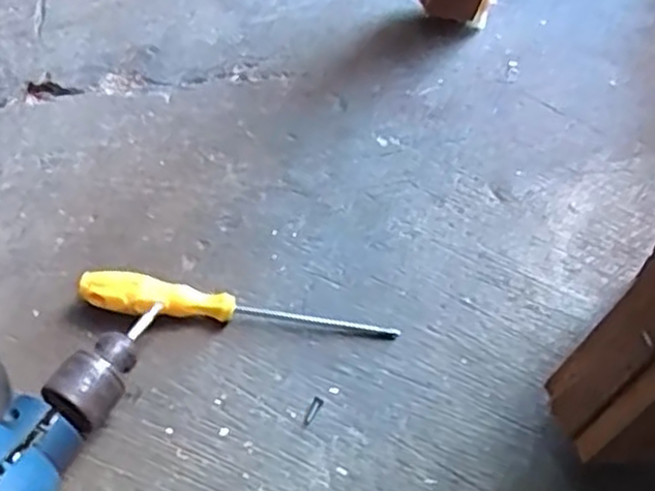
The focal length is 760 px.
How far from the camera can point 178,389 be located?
1.703 ft

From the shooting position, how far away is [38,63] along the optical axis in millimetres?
711

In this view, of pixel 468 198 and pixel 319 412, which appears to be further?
pixel 468 198

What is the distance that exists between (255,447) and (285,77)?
35.6 centimetres

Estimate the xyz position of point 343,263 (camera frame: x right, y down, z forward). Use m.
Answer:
(0.012, 0.013, 0.585)

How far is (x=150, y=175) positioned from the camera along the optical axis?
633 mm

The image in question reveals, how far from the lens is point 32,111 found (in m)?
0.673

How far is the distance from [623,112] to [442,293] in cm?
28.1

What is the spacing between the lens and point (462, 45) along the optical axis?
29.69 inches

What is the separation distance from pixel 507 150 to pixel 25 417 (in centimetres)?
43.5

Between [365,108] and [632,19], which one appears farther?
[632,19]

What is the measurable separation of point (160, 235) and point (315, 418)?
19.1 centimetres

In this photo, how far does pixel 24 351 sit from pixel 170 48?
1.087 ft

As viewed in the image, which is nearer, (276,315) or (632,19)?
(276,315)

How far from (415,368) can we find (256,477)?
0.428 ft

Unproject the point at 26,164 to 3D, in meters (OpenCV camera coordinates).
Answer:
(-0.252, -0.068, 0.636)

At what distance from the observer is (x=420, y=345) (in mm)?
548

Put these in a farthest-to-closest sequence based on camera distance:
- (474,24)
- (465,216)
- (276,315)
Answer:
1. (474,24)
2. (465,216)
3. (276,315)

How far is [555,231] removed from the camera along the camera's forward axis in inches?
24.31

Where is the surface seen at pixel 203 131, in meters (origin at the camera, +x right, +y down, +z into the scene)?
(-0.108, -0.099, 0.661)

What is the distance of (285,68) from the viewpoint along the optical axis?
0.715m

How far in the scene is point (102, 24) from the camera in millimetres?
751

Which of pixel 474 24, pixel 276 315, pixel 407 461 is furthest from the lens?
pixel 474 24
